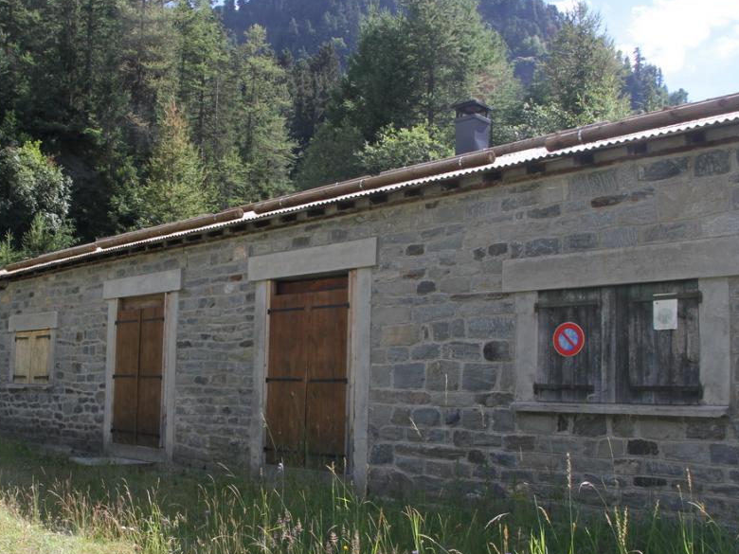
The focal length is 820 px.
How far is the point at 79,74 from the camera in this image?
3614 centimetres

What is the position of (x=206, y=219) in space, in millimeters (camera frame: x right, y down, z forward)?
(-2026, -718, 10098)

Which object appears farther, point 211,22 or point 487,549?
point 211,22

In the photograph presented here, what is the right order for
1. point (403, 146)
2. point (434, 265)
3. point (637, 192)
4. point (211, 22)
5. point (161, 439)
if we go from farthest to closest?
point (211, 22) → point (403, 146) → point (161, 439) → point (434, 265) → point (637, 192)

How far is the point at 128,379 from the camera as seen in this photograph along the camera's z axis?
34.9 ft

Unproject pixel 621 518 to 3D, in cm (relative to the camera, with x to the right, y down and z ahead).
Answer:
(162, 155, 537)

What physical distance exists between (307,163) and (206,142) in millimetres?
7044

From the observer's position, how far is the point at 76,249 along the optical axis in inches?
483

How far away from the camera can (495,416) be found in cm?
641

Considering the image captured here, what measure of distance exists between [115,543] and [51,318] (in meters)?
7.40

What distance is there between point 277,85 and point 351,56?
1043 cm

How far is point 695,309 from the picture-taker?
18.0 ft

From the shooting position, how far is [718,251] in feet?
17.6

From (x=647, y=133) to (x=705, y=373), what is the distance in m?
1.65

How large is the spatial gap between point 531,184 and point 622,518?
99.2 inches

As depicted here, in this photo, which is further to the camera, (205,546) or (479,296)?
(479,296)

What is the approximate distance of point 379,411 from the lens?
287 inches

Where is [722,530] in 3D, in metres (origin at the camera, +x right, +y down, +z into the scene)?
(2.18, 1.57, 5.17)

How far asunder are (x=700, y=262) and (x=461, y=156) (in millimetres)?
2640

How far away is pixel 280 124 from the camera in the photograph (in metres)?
41.1

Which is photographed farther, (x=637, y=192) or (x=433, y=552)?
(x=637, y=192)

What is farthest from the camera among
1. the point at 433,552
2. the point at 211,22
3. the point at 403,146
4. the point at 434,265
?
the point at 211,22

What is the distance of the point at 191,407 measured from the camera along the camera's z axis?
948cm
